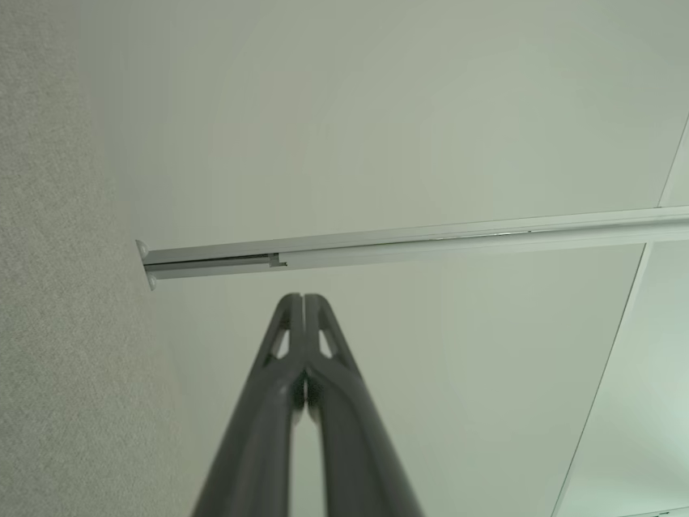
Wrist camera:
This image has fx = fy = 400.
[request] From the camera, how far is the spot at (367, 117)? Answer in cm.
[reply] Approximately 69.4 cm.
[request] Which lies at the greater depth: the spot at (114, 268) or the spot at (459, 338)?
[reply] The spot at (459, 338).
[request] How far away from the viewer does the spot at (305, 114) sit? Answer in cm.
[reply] Approximately 67.4 cm.
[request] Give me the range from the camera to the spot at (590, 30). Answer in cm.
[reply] Approximately 69.8 cm.
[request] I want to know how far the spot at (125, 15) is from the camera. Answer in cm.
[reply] Approximately 57.2 cm.
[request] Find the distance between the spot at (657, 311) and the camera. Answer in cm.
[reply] Approximately 98.3 cm.
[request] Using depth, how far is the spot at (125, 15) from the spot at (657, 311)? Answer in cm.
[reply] Approximately 125.9 cm.
